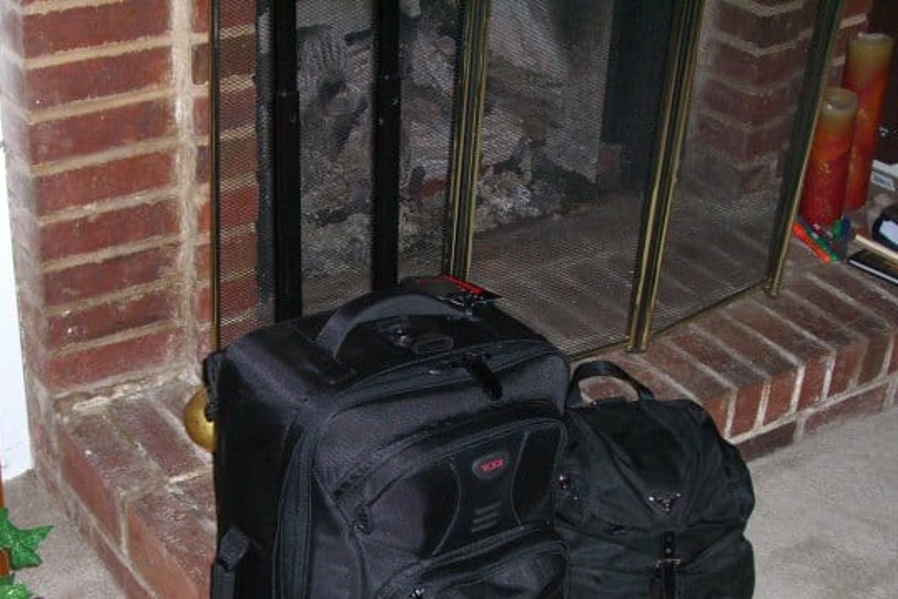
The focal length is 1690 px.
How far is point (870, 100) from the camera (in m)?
2.945
